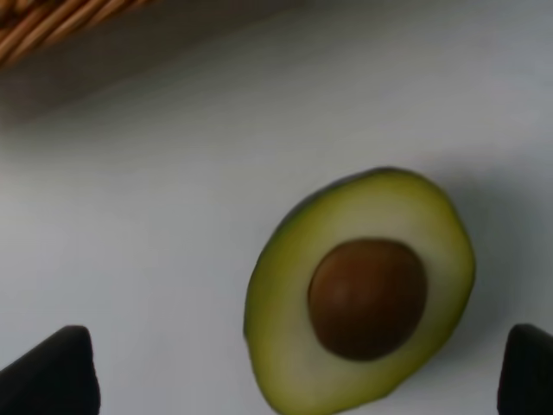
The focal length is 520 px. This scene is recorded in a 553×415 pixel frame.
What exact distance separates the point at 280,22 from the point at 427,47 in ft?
0.18

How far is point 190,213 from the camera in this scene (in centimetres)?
21.1

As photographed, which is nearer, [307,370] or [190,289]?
[307,370]

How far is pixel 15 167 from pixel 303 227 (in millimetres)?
126

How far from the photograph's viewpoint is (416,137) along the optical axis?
200mm

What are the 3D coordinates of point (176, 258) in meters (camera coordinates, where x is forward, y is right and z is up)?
(0.214, -0.041, -0.020)

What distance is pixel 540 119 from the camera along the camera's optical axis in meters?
0.19

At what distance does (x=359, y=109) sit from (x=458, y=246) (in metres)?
0.07

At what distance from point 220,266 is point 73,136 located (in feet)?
0.26

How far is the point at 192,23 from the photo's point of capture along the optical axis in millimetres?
203

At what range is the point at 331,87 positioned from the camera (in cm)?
20.1

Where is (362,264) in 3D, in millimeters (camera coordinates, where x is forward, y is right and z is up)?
(158, 25, -17)

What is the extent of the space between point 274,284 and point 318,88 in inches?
3.10

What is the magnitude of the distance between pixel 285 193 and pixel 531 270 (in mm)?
98

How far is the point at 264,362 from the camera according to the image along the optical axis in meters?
0.17

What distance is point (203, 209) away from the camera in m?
0.21

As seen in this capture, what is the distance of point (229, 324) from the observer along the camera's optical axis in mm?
216

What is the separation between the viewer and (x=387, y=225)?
16.1cm

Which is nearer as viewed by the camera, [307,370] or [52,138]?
[307,370]

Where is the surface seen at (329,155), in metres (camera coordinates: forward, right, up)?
(0.204, 0.020, 0.021)

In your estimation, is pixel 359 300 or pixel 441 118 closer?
pixel 359 300
